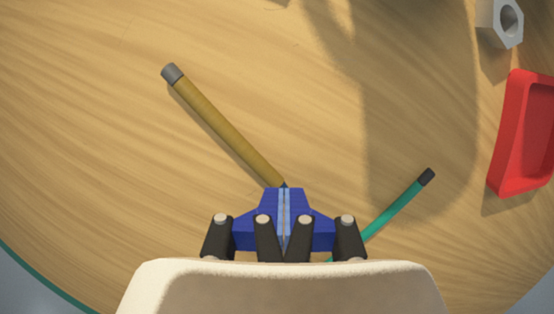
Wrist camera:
Q: the depth at pixel 218,200 in cm?
A: 15.4 cm
Q: Checking: how far is the pen at pixel 221,125 from my camera right now in cm?
A: 12.2 cm
Q: Pixel 410,110 is how far from the camera in cm?
A: 12.5 cm
Q: How far is the tray at pixel 534,134 from where the picture was taken in cm?
A: 12.2 cm
Q: Estimate the camera's range to the nut at pixel 492,22. (in cm)
A: 8.2 cm
Q: I need to know which of pixel 118,241 and pixel 103,133 is farther from the camera.
A: pixel 118,241
Q: Would pixel 274,122 be farther from the viewpoint than pixel 89,220?
A: no
